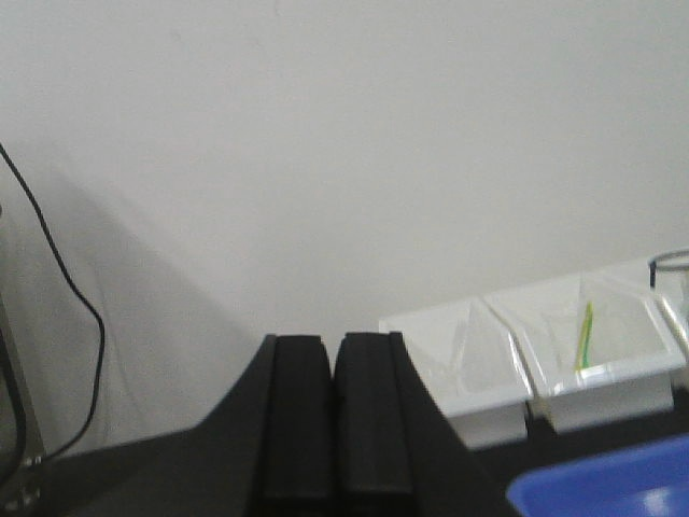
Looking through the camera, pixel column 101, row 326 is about 0.901 metres away.
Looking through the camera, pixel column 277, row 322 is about 0.878 metres away.
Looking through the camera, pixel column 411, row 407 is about 0.089 metres away.
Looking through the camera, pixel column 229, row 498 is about 0.065 metres away.
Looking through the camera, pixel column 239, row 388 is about 0.094 metres away.
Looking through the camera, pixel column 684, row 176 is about 0.815 metres away.
